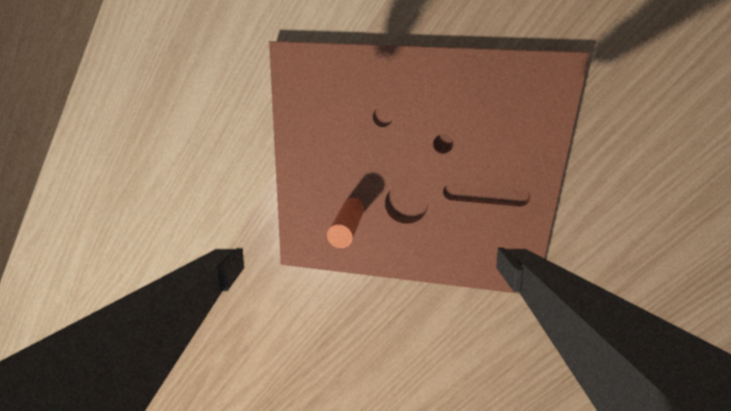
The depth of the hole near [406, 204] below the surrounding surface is 0.7 cm.
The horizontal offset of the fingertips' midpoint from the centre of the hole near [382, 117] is 2.9 cm.
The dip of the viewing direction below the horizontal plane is 65 degrees.
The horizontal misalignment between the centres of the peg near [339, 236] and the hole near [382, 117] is 6.0 cm.
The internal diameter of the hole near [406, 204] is 2.6 cm.
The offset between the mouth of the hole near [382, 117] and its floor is 0.4 cm.
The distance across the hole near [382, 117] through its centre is 1.2 cm.
